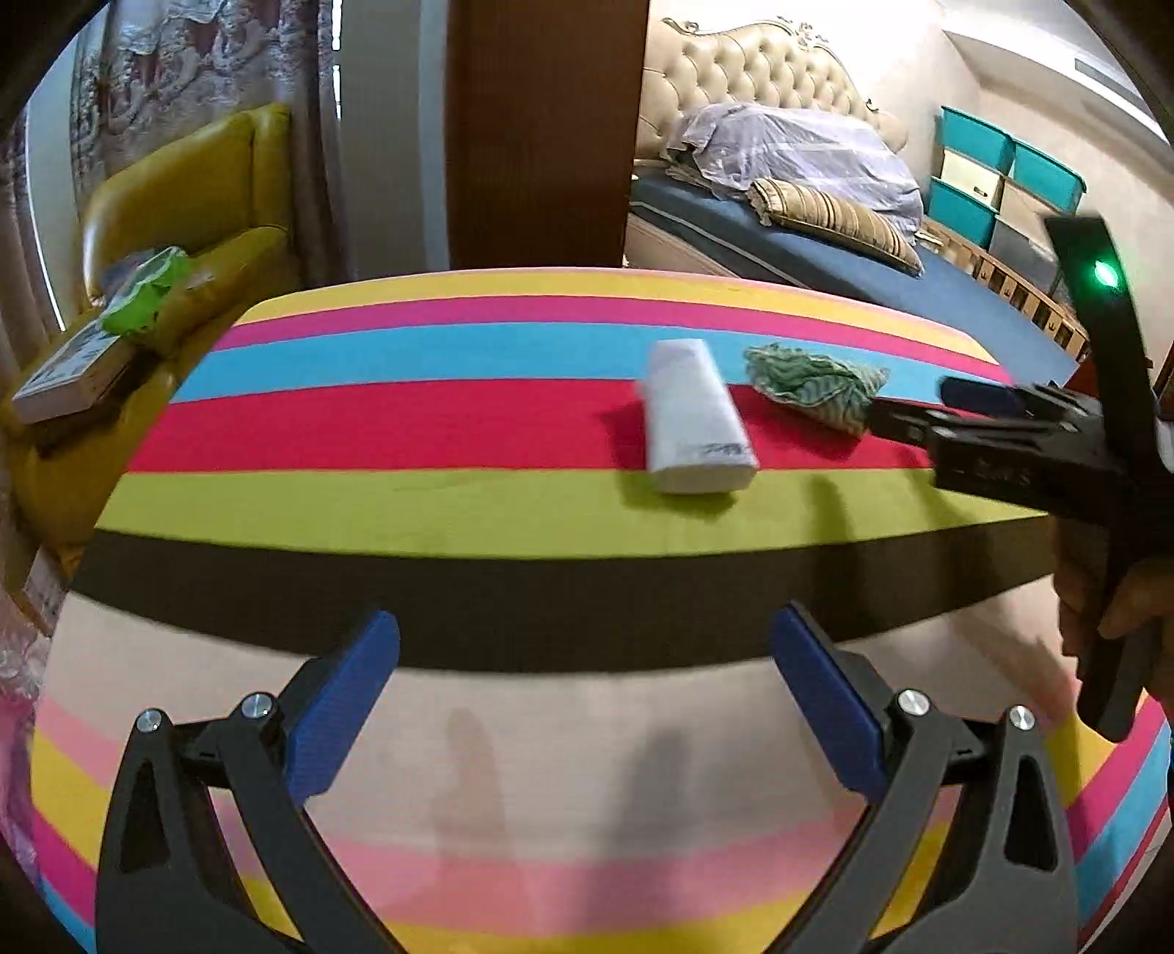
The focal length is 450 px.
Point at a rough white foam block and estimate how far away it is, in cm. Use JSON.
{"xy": [698, 445], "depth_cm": 17.0}
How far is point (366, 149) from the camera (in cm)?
93.2
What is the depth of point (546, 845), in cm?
9.3
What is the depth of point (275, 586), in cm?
13.9
